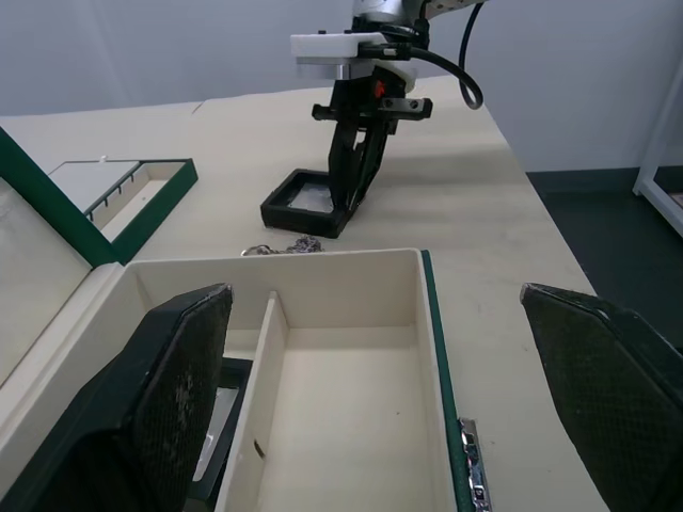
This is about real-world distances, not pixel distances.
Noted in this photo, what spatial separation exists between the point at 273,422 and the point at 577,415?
163 millimetres

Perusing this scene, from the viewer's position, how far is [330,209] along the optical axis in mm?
337

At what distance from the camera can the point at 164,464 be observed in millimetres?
64

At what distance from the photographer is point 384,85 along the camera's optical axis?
28.9 centimetres

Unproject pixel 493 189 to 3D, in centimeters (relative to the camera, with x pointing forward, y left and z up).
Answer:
(34.6, -12.8, 5.6)

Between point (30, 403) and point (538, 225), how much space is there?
31.4cm

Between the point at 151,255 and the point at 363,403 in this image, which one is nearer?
the point at 363,403

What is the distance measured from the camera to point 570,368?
81 millimetres

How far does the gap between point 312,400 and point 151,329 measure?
0.522 ft

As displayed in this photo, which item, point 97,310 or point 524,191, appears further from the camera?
point 524,191

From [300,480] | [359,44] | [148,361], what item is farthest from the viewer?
[359,44]

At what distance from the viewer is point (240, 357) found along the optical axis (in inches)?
9.33

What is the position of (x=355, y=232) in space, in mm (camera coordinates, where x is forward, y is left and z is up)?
(326, -13, 20)

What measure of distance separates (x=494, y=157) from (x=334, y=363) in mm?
260

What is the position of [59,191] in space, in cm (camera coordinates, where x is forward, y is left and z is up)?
(21.6, 14.5, 3.4)

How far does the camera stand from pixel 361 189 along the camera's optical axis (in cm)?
33.1

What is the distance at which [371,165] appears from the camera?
1.064 ft

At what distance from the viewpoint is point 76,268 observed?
23.4 centimetres

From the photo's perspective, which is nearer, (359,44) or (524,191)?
(359,44)

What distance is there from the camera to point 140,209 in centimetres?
39.4

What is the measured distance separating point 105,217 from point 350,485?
0.327 m

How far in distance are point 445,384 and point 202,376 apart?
4.08 inches

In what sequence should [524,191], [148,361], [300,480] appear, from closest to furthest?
[148,361] → [300,480] → [524,191]
